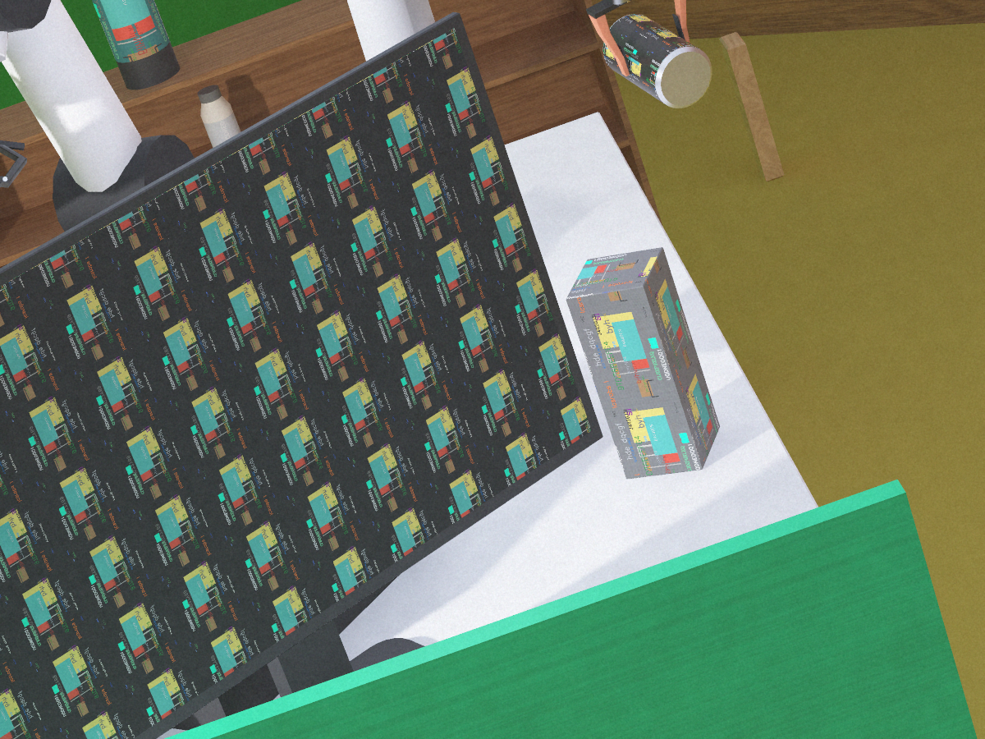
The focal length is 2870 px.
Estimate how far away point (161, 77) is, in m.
3.783
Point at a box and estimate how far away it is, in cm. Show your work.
Position in the image: (643, 363)
Edge pixels: (609, 256), (678, 472)
Size in pixels = sqrt((678 - 609)^2 + (472 - 256)^2) = 227 px
Real size: about 19.6 cm
Distance from the camera = focal length * real size / size in pixels = 2870 * 19.6 / 227 = 247.8 cm
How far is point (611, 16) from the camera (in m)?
5.564
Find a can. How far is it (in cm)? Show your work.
Position in the image: (660, 61)
Edge pixels: (639, 87), (674, 34)
Size in pixels = sqrt((674 - 639)^2 + (87 - 34)^2) = 64 px
Real size: about 6.5 cm
Distance from the camera = focal length * real size / size in pixels = 2870 * 6.5 / 64 = 291.5 cm
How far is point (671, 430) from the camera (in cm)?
245.6
